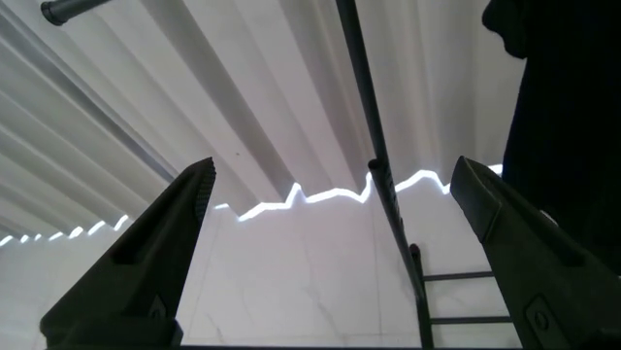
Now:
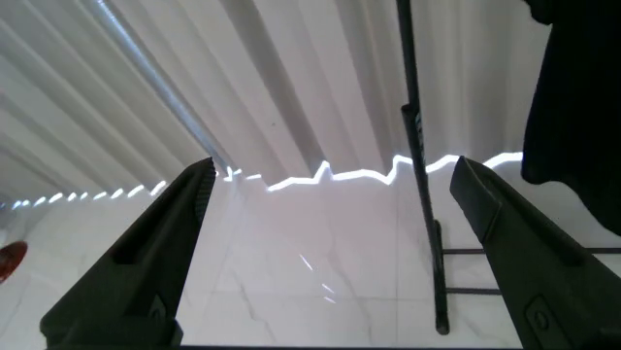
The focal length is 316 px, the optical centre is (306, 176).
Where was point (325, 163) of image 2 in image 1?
[296, 186]
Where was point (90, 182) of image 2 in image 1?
[43, 223]
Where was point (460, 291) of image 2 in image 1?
[445, 321]
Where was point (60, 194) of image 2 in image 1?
[10, 237]
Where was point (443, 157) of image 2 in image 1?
[416, 173]
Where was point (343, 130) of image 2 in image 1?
[311, 156]
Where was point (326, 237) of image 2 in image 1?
[303, 268]
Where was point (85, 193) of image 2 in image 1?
[39, 235]
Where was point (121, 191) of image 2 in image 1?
[80, 229]
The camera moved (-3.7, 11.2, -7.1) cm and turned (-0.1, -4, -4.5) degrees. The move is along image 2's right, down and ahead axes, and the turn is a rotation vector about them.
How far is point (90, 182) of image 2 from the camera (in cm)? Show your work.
In image 1: (43, 223)
Lens distortion: small
With the camera's turn undone = (43, 223) rotated by (0.1, 4, 4.5) degrees = (76, 201)
Disparity in y = 201 - 182 = 19 px
Pixels from centre = 201 - 176 = 25 px
Depth = (focal length × move down - pixels from centre × move ahead) / disparity = (316 × 11.2 - 25 × (-7.1)) / 19 = (3539.2 - (-177.5)) / 19 = 3716.7 / 19 = 195.6 cm
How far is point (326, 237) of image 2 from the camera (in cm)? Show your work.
In image 1: (303, 268)
Lens distortion: small
With the camera's turn undone = (303, 268) rotated by (0.1, 4, 4.5) degrees = (318, 268)
Disparity in y = 268 - 237 = 31 px
Pixels from centre = 268 - 176 = 92 px
Depth = (focal length × move down - pixels from centre × move ahead) / disparity = (316 × 11.2 - 92 × (-7.1)) / 31 = (3539.2 - (-653.2)) / 31 = 4192.4 / 31 = 135.2 cm
